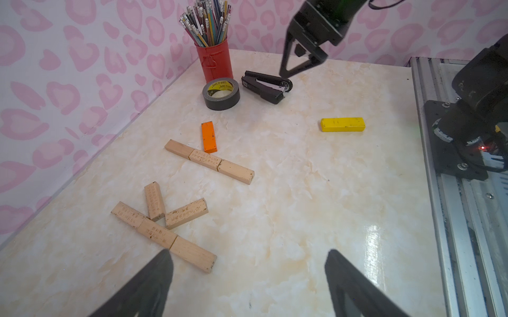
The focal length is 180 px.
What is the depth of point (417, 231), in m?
0.282
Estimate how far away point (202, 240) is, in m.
0.309
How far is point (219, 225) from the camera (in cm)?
32.0
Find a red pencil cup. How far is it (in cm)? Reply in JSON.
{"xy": [214, 61], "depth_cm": 49.5}
